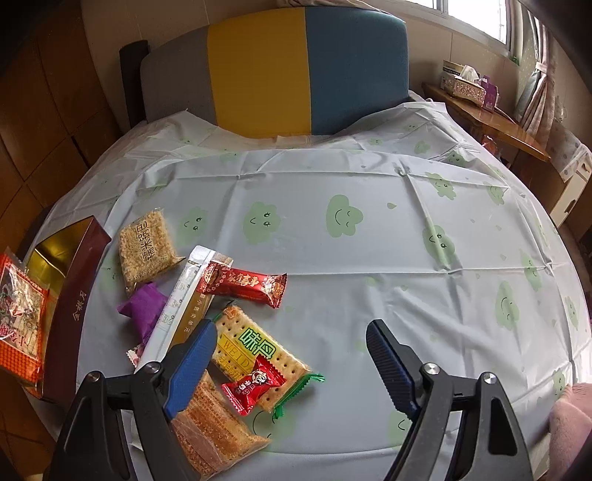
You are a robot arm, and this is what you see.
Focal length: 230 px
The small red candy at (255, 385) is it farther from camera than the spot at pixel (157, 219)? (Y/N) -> N.
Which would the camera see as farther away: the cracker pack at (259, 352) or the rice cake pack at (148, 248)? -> The rice cake pack.
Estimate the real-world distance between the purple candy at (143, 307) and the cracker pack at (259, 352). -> 12.2 centimetres.
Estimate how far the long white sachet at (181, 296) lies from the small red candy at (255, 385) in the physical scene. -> 10.6 centimetres.
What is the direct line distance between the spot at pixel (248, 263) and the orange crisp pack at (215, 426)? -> 16.1 centimetres.
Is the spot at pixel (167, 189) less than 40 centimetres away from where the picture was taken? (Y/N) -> Y.
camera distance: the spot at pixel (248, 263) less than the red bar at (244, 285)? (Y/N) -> N.
